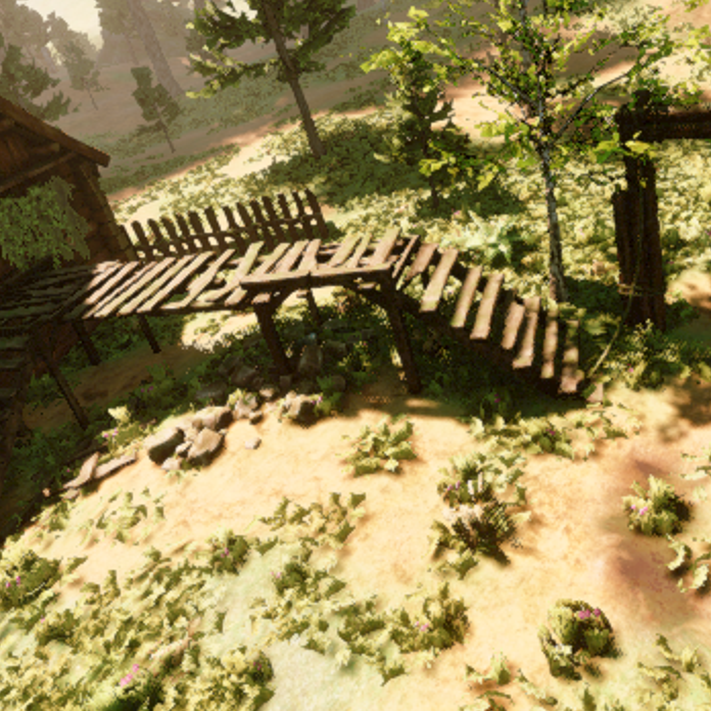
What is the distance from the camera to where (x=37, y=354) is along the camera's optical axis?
11153mm

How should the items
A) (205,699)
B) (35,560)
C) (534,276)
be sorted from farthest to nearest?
(534,276), (35,560), (205,699)

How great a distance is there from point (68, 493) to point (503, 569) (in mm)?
6399

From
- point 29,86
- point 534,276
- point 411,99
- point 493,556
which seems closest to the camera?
point 493,556

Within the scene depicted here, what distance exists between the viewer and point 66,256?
48.8 feet

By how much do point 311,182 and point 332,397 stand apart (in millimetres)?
10185

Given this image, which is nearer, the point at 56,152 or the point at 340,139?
the point at 56,152

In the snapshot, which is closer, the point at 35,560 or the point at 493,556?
the point at 493,556

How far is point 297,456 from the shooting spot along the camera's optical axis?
362 inches

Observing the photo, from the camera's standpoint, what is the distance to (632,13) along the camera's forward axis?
2397cm

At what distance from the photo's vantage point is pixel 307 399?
966 centimetres

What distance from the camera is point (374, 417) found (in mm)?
9423

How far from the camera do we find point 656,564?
22.0 ft

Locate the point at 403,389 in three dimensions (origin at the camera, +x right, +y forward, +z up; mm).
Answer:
(750, 9737, -438)

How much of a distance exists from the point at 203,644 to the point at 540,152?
7.23 meters

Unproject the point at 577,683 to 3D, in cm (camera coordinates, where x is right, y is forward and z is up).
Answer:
(198, 601, -282)

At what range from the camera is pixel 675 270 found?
403 inches

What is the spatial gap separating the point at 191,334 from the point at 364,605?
7847 mm

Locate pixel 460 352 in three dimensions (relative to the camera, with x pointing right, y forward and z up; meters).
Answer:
(1.63, 9.85, 0.09)

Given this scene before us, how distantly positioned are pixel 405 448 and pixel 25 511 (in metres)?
5.64

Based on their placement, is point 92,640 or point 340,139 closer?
point 92,640

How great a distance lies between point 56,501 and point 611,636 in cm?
779

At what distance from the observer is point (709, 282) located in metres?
9.88
